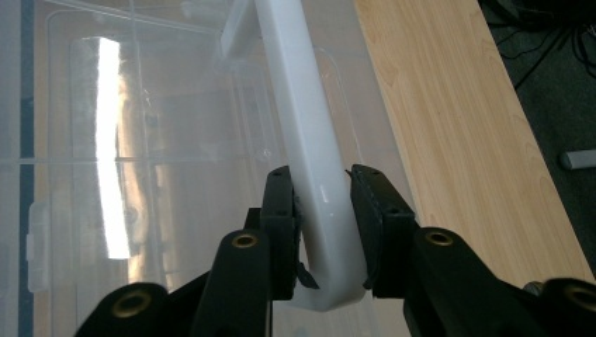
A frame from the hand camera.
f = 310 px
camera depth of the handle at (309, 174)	0.09 m
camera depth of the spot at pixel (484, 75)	0.43 m
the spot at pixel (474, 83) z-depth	0.42 m
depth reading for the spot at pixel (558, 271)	0.37 m
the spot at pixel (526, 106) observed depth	1.24 m
